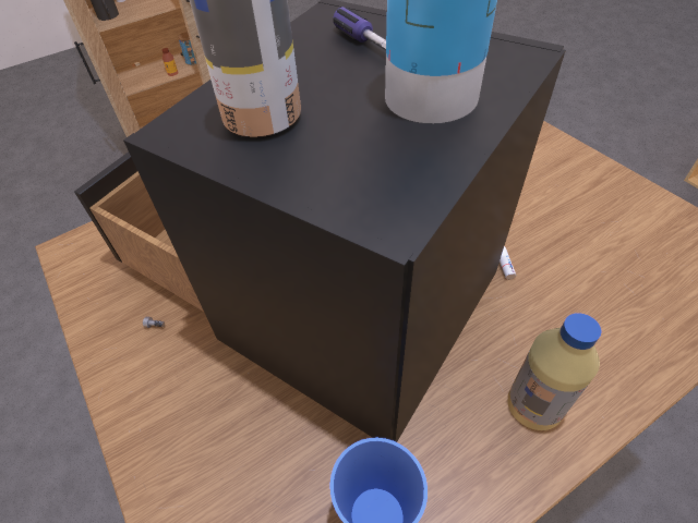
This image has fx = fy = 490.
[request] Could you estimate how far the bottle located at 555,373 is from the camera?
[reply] ~18.4 inches
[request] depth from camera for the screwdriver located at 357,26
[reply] ~18.3 inches
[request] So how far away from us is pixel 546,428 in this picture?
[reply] ~21.7 inches
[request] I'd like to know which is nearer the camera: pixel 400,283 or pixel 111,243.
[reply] pixel 400,283
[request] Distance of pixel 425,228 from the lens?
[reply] ~12.5 inches
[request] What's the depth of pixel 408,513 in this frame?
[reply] ~18.5 inches
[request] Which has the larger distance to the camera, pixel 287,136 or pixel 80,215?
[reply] pixel 80,215
